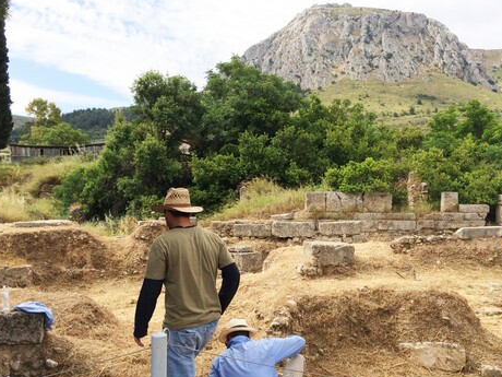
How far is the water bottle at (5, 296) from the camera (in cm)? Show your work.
Opposite edges: (4, 285), (6, 311)
Physical span ~ 24.5 cm
Apparent span = sqrt((6 - 4)**2 + (311 - 285)**2) = 26 px
Focal length ~ 520 px
Distance from the camera = focal length * physical span / apparent span = 520 * 24.5 / 26 = 490.0 cm
